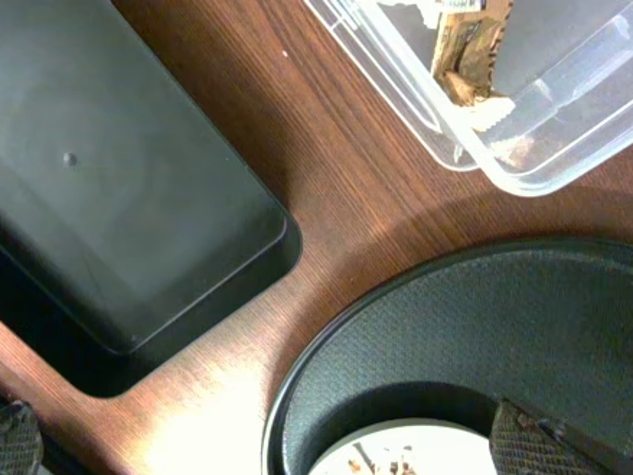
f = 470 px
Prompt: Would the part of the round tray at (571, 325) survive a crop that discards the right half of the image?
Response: no

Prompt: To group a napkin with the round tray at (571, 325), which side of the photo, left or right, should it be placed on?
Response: right

